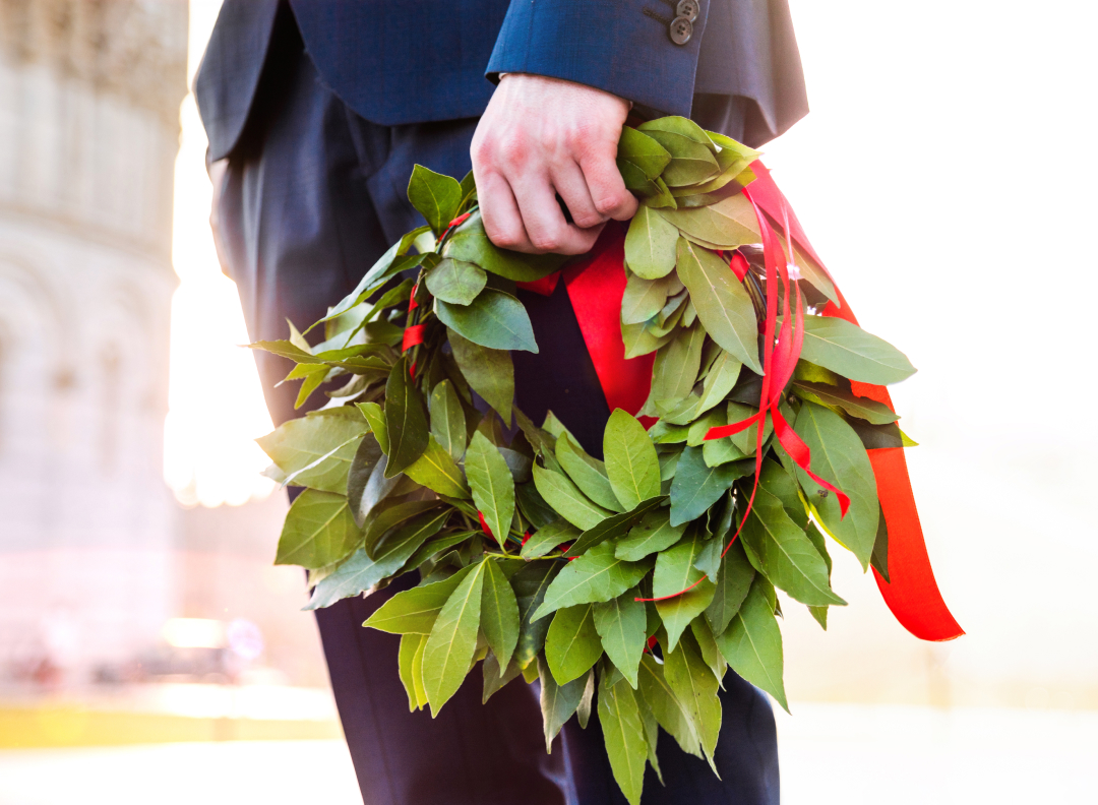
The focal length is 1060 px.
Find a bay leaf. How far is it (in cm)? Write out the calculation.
Location: (452, 640)
Edge pixels: (431, 717), (480, 562)
Size in the image = √((480 - 431)² + (717 - 562)²) = 163 px
Actual size ≈ 8.8 cm
Depth = focal length × actual size / size in the image = 1060 × 8.8 / 163 = 57.2 cm
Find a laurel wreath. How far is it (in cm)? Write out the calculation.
Location: (560, 507)
Edge pixels: (269, 475), (901, 436)
Size in the image = √((901 - 269)² + (475 - 436)²) = 633 px
Actual size ≈ 36.2 cm
Depth = focal length × actual size / size in the image = 1060 × 36.2 / 633 = 60.6 cm
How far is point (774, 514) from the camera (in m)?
0.561
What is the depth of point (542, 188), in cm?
60.2
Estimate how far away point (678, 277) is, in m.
0.621
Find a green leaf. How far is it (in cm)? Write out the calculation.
Location: (843, 475)
Edge pixels: (814, 405), (867, 564)
Size in the image = √((867 - 814)² + (564 - 405)²) = 168 px
Actual size ≈ 8.9 cm
Depth = focal length × actual size / size in the image = 1060 × 8.9 / 168 = 56.2 cm
